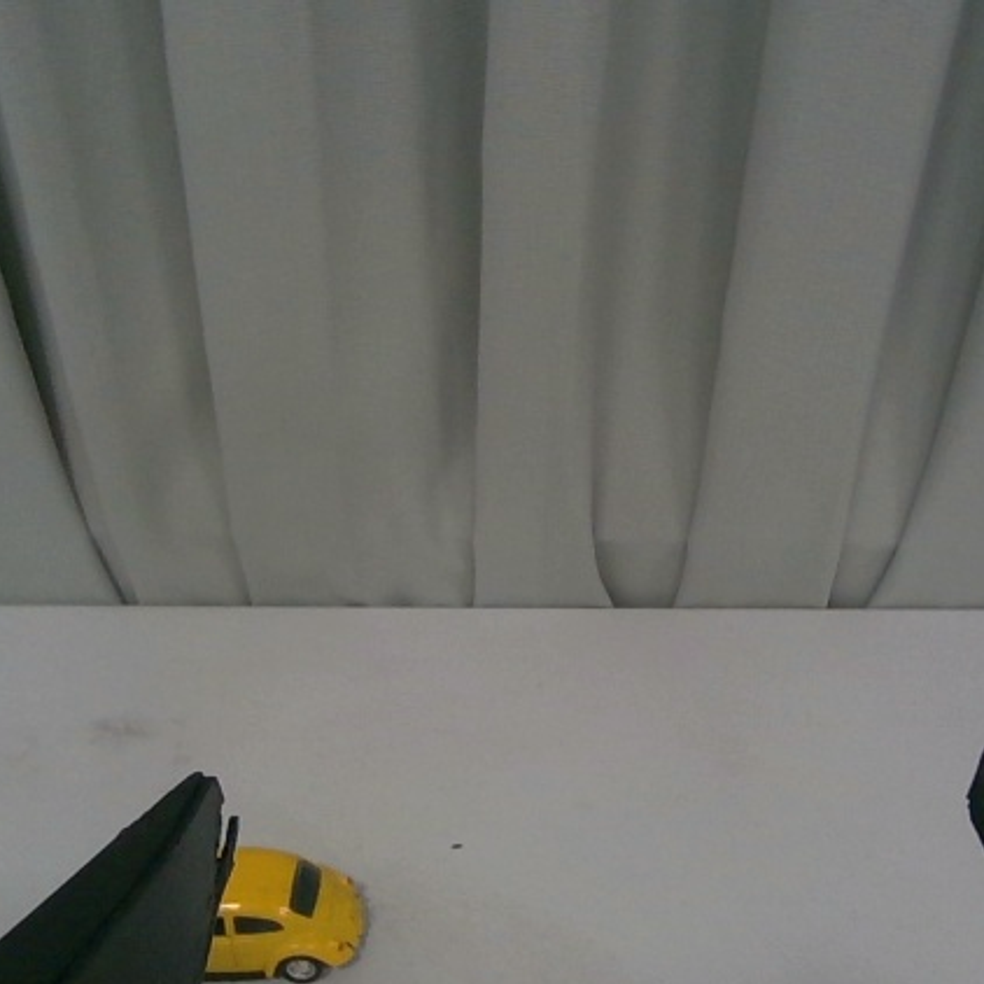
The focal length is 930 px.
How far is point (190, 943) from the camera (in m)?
0.093
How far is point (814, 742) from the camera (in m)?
0.496
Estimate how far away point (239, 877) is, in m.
0.352
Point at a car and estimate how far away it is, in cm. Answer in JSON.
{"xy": [290, 919], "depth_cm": 34.8}
